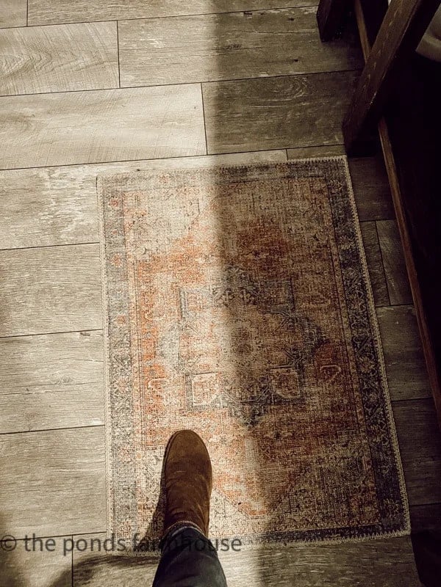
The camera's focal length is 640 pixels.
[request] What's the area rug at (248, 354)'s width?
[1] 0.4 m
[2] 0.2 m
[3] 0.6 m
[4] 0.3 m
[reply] 3
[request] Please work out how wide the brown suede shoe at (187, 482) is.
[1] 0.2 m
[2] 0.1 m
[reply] 2
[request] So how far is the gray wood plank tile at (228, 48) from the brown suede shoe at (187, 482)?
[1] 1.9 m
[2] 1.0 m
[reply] 2
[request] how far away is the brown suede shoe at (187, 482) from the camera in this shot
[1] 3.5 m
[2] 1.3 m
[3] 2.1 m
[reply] 2
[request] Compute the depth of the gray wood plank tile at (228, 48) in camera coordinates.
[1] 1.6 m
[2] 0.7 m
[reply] 1
